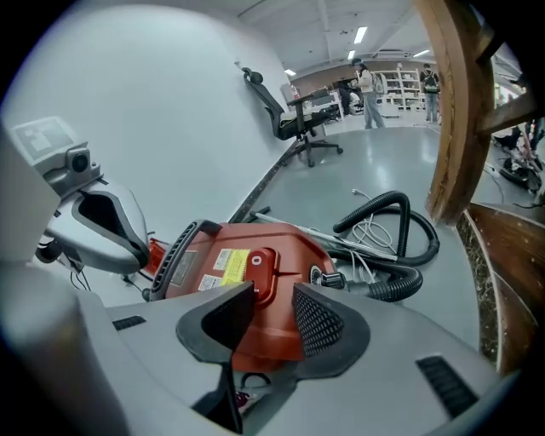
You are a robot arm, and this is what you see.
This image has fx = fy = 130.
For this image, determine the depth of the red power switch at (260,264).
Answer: 12.4 cm
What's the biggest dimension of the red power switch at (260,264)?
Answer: 5.1 cm
